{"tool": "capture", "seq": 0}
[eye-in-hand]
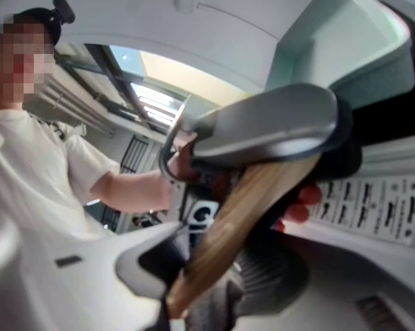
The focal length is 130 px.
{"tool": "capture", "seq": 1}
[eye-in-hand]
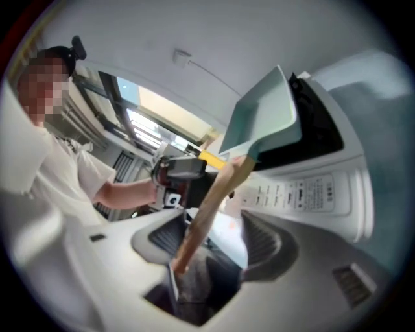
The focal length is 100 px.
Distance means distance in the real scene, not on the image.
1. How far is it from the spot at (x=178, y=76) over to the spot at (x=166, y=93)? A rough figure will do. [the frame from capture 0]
Somewhere around 0.4 m.
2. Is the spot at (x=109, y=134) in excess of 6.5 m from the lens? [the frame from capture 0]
No
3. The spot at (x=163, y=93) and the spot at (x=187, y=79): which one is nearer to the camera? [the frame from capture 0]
The spot at (x=187, y=79) is nearer.
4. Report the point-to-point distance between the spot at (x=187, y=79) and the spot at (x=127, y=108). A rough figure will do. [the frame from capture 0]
Close to 2.6 m.
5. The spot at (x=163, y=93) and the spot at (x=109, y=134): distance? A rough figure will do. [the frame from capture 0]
Estimated: 4.5 m.
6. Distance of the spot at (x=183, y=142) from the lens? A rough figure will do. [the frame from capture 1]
About 1.9 m.
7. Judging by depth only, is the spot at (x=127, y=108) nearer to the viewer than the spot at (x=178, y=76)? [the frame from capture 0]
No
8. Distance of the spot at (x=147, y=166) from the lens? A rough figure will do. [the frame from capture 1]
4.8 m, roughly.
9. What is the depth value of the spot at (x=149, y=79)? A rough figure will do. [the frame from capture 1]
About 0.6 m from the camera.
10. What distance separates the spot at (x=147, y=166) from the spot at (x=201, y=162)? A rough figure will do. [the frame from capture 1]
Roughly 5.6 m in a straight line.
